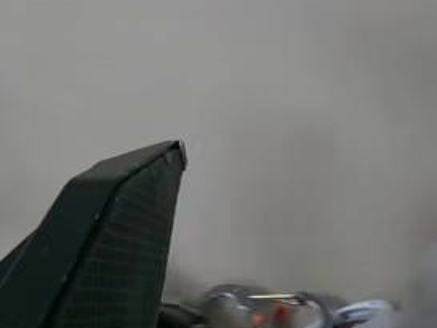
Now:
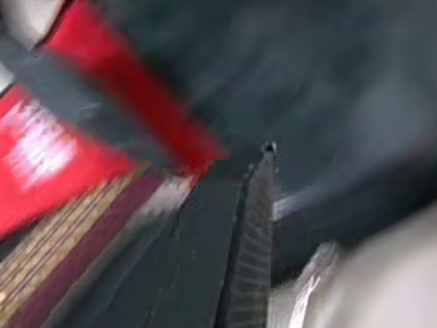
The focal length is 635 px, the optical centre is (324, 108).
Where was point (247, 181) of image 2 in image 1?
on the gripper
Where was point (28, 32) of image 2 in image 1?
out of view
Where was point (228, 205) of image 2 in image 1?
on the gripper
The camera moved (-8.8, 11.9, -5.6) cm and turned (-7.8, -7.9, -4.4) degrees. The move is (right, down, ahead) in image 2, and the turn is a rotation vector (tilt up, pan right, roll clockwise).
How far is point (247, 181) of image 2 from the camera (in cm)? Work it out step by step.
Same point in image 1: it moves with the camera, so can't triangulate
Estimated depth ≈ 8.2 cm
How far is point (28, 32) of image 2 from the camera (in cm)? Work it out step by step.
Same point in image 1: out of view, so can't triangulate
Estimated depth ≈ 16.3 cm
